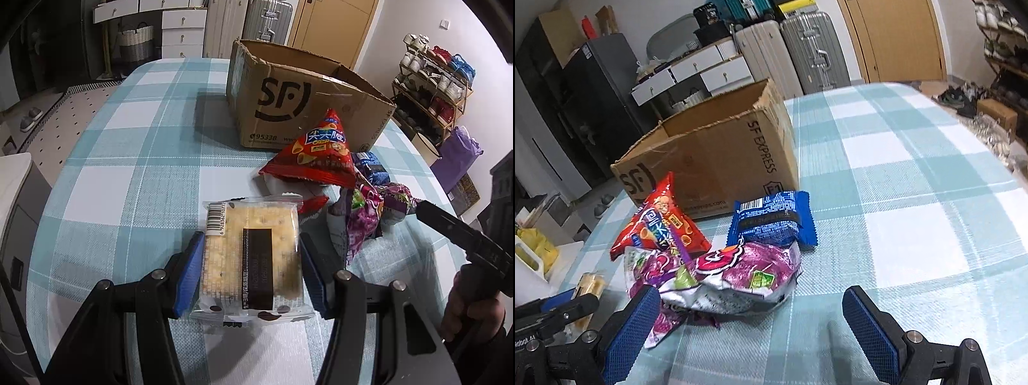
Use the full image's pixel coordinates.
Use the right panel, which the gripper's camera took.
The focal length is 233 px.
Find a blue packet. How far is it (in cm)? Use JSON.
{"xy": [770, 220], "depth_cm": 18.4}
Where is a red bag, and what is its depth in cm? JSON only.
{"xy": [661, 224], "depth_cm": 19.3}
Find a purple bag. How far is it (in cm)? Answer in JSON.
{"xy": [726, 278], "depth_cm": 12.8}
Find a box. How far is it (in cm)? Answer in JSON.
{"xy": [718, 152], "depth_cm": 19.6}
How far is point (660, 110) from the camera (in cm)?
177.3
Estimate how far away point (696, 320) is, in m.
0.17
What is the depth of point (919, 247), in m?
0.14
